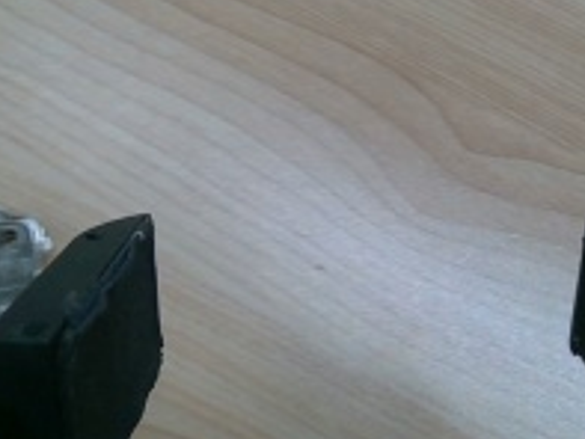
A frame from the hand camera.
What's the z-distance of point [375, 93] from the camera in centimetres?
19.7 centimeters
Depth estimate for point [509, 259], please. I need it in centimetres.
17.9 centimeters
Point [4, 215] — depth in centimetres?
18.4 centimeters
In this picture, how far from the camera is point [158, 185] in centimetres?
19.1 centimeters
What's the depth of point [322, 401] in this frame in centimetres?
16.9 centimeters
Looking from the camera, how much further away is point [530, 87] than point [212, 431] in centimetres?
2.7 centimeters
